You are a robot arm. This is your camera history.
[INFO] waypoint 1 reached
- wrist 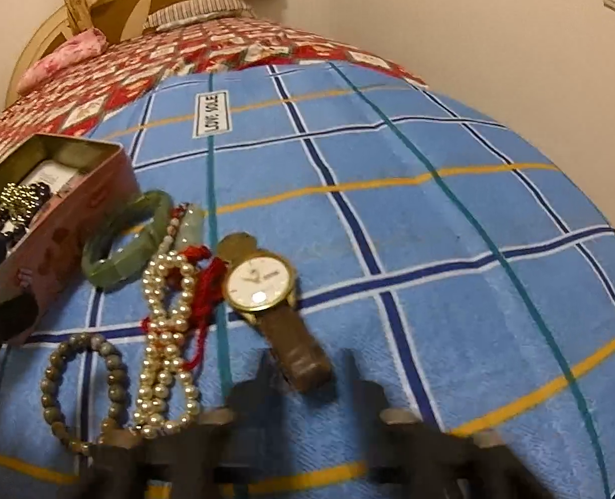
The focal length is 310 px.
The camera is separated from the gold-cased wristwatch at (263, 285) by 0.140 m.
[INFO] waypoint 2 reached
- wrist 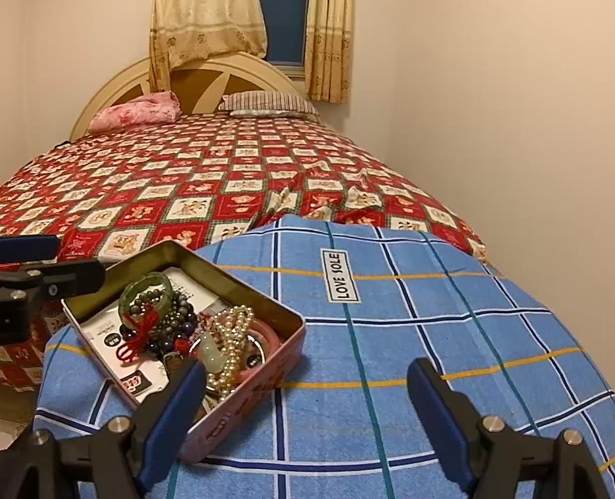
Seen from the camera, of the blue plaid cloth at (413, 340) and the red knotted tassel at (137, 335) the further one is the blue plaid cloth.
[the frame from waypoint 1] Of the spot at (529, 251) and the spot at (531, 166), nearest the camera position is the spot at (529, 251).
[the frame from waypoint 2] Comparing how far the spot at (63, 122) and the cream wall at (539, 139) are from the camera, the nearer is the cream wall at (539, 139).
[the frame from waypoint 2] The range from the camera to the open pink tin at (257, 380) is 0.206 m.
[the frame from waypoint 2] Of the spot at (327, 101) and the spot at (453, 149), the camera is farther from the spot at (327, 101).
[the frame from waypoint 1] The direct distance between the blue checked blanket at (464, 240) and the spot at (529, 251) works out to 0.047 m.
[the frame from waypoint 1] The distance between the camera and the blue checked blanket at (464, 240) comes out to 0.163 m.
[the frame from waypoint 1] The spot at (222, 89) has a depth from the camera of 0.317 m.
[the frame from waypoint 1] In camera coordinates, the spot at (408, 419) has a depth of 0.073 m.
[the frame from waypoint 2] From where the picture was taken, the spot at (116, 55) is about 1.599 m away.
